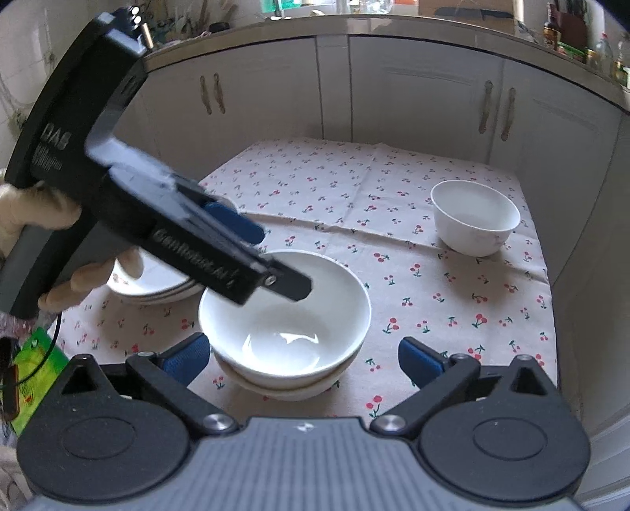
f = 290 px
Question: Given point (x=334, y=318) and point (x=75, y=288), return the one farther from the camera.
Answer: That's point (x=334, y=318).

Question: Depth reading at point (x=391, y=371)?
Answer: I'd estimate 0.221 meters.

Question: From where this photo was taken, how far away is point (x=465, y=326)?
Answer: Close to 0.239 meters.

